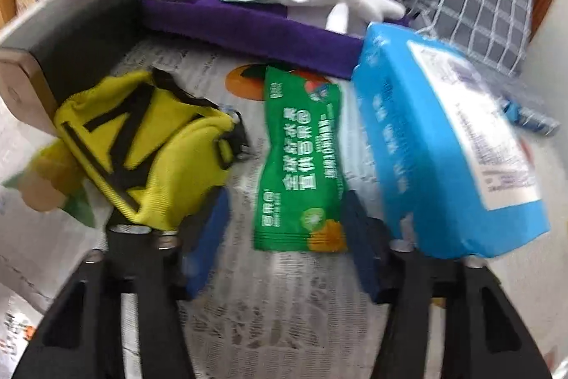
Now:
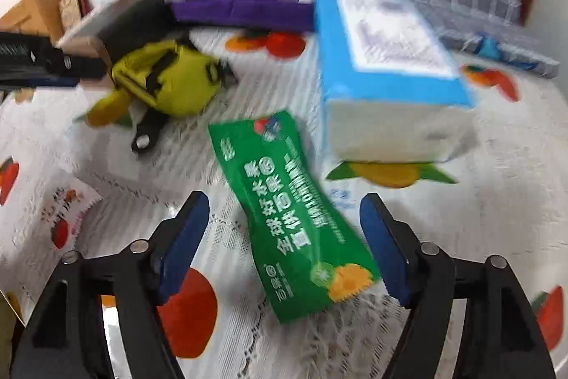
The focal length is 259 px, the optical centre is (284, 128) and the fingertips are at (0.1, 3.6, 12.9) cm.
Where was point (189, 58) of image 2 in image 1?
[192, 135]
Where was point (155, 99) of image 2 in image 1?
[132, 208]
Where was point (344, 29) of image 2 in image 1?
[443, 110]
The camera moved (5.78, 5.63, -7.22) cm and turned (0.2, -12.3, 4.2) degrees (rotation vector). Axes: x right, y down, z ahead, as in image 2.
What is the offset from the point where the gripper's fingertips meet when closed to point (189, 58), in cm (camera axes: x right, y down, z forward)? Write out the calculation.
Same point in image 1: (192, 135)
Lens distortion: small
With the camera's turn undone = (192, 135) rotated by (-0.2, 12.3, -4.2) degrees = (252, 140)
Disparity in y = 140 - 58 = 82 px
Pixels from centre = 140 - 128 = 12 px
Depth = (focal length · move down - pixels from centre · move ahead) / disparity = (259 · 5.63 - 12 · (-7.22)) / 82 = (1458.17 - (-86.64)) / 82 = 1544.81 / 82 = 18.8 cm
Right of the camera ≈ -7.5 cm
Down from the camera ≈ -5.5 cm
Offset = (right, down, depth) - fingertips = (-7.5, -5.5, 18.8) - (0.1, 3.6, 12.9) = (-7.6, -9.1, 5.9) cm
Between the fingers? no
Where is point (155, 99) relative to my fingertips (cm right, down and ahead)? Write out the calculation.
Same point in image 1: (132, 208)
Lens distortion: too large to triangulate
Depth by eye ≈ 17.5 cm
Right of the camera ≈ -9.6 cm
Down from the camera ≈ -2.1 cm
Offset = (right, down, depth) - fingertips = (-9.6, -2.1, 17.5) - (0.1, 3.6, 12.9) = (-9.7, -5.7, 4.6) cm
Between the fingers? no
